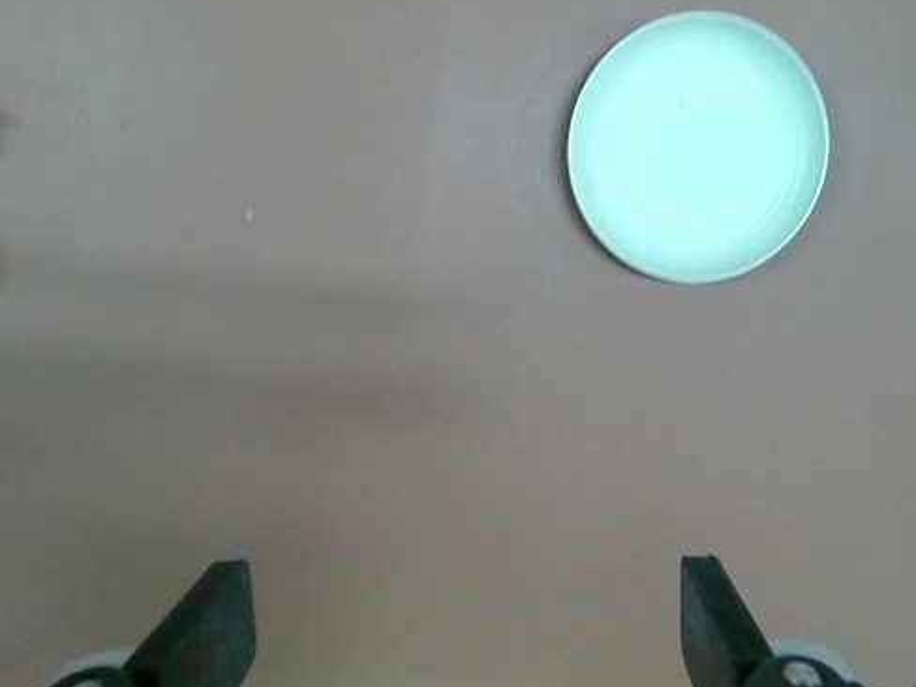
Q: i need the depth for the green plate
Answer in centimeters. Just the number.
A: 63.1
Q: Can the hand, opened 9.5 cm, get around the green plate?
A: Nope
